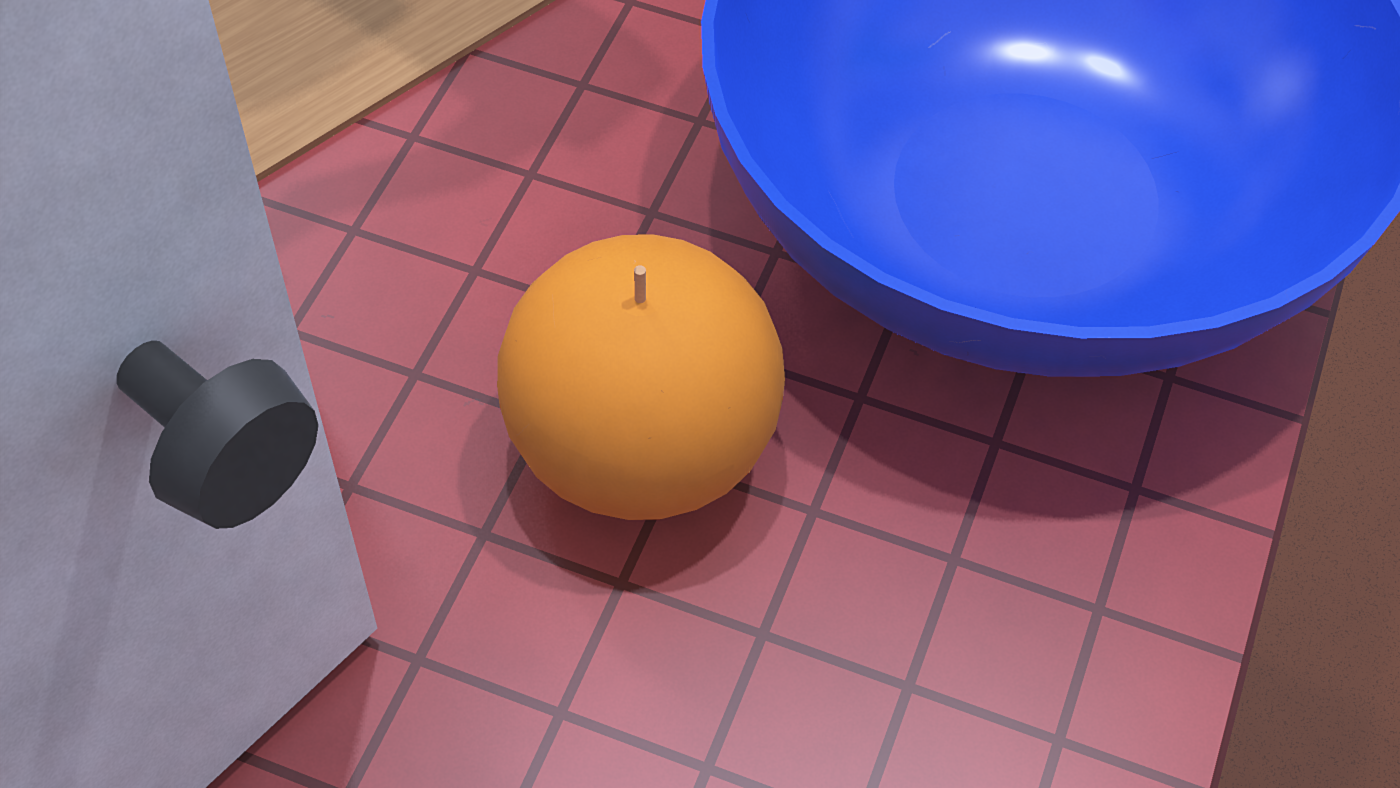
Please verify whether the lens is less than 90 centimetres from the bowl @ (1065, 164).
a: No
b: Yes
b
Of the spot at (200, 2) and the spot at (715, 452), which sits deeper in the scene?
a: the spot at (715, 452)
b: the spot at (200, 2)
a
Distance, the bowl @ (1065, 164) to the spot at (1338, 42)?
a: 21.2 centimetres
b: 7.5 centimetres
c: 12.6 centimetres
b
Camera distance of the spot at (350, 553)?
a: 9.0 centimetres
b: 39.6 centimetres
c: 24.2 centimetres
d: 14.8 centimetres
b
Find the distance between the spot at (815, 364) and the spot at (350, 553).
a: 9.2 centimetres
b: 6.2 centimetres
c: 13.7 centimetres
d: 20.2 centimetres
c
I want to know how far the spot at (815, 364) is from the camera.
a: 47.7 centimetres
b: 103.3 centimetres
a
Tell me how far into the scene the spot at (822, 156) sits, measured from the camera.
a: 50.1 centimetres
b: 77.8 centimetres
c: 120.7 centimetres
a
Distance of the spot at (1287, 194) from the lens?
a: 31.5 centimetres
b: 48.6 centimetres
b
